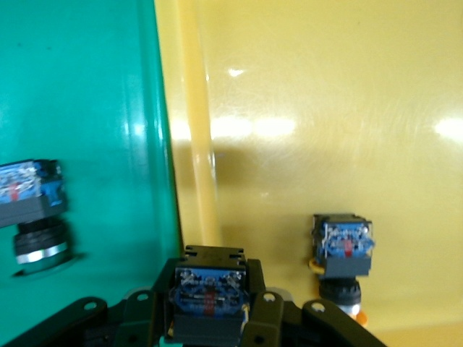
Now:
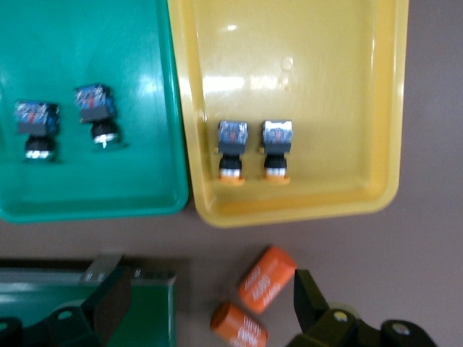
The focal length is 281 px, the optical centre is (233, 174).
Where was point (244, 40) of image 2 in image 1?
[283, 85]
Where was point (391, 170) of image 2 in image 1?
out of view
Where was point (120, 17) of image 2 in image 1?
[79, 50]
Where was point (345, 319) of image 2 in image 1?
on the gripper
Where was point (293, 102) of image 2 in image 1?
[363, 183]
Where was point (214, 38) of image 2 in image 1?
[234, 83]
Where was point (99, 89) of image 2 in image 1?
[29, 170]
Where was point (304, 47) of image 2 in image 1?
[382, 96]
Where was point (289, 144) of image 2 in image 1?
[367, 260]
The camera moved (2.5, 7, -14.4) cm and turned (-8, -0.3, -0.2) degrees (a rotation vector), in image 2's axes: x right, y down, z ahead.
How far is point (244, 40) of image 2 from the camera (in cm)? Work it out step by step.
In image 1: (283, 85)
Lens distortion: small
Without the rotation = (283, 85) rotated by (8, 0.3, 0.2) degrees = (288, 40)
Shift in x = 288 − 244 = 44 px
Pixels from centre = 288 − 233 = 55 px
Depth = (focal length × move right − pixels from centre × move ahead) ÷ shift = (281 × 2.5 − 55 × (-14.4)) ÷ 44 = (702.5 − (-792)) ÷ 44 = 1494.5 ÷ 44 = 34.0 cm
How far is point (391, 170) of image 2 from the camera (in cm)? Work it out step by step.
In image 1: out of view, so can't triangulate
Estimated depth ≈ 35.7 cm
